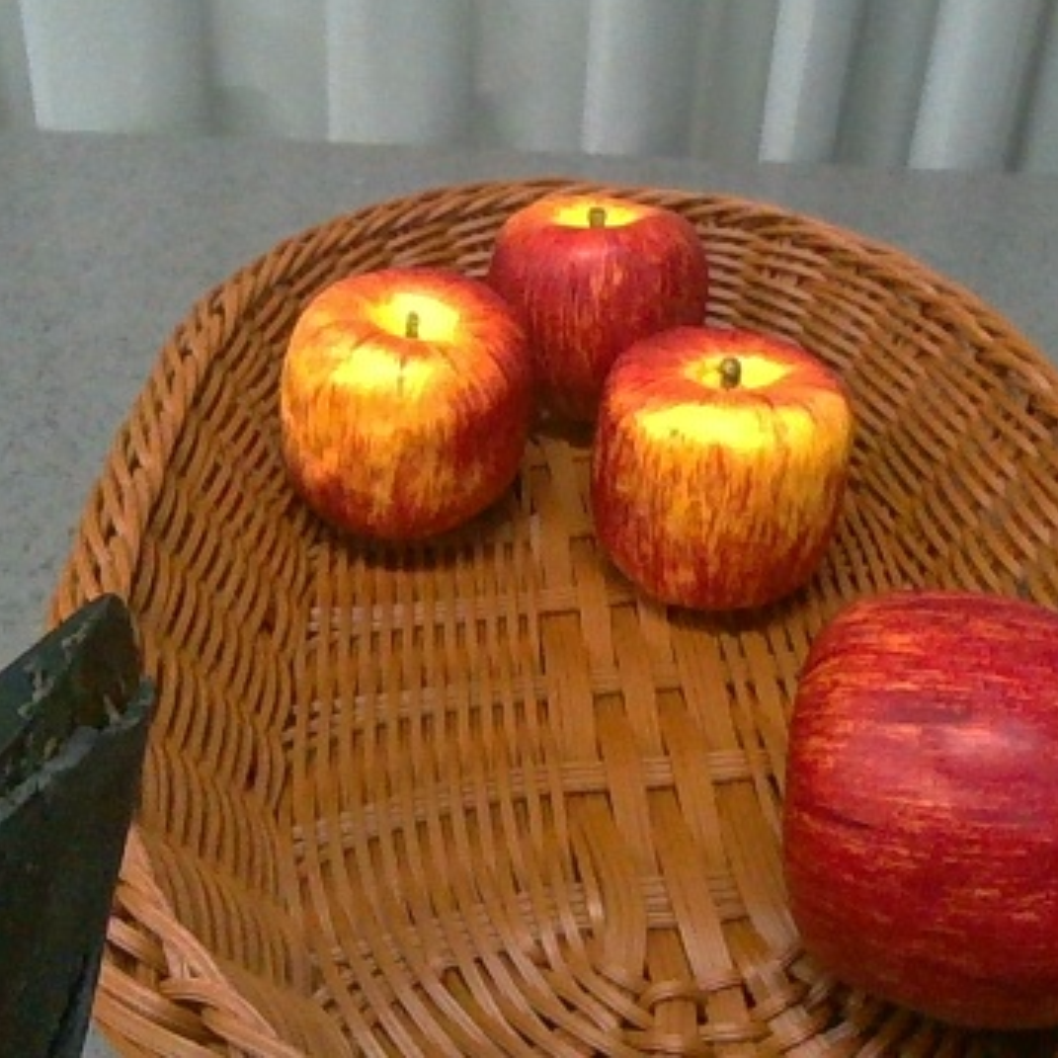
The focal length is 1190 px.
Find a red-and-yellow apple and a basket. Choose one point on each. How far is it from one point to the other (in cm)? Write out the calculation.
Red-and-yellow apple: pixel (727, 428), depth ≈ 28.0 cm
Basket: pixel (457, 807), depth ≈ 25.2 cm
Offset across the image ≈ 10.1 cm
Depth offset = 28.0 - 25.2 = 2.8 cm
Total distance = √(offset across the image² + depth offset²) = √(10.1² + 2.8²) = 10.5 cm
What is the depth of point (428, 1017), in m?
0.210
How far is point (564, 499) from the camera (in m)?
0.349
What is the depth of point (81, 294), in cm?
48.0
